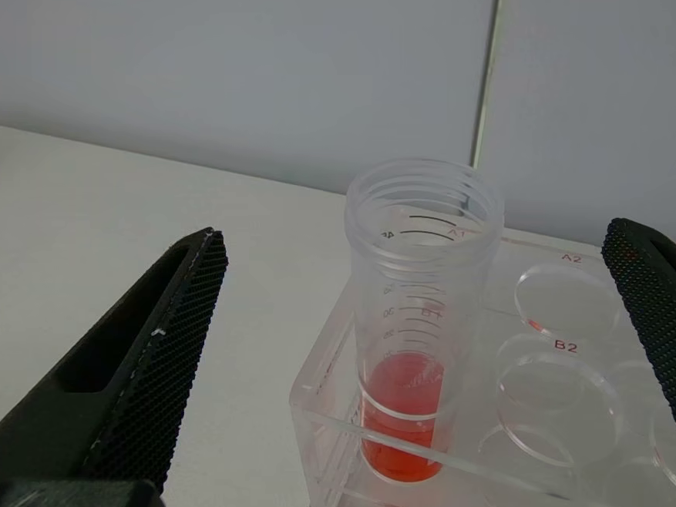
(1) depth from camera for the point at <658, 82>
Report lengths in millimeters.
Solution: 214mm, roughly.
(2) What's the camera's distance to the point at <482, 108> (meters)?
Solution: It's roughly 0.253m from the lens.
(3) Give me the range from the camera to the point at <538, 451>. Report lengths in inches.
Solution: Maybe 6.7in.
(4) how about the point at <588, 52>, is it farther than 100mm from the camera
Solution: yes
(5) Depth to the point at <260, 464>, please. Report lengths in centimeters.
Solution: Its depth is about 18.4cm.
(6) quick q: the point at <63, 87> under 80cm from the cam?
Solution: yes
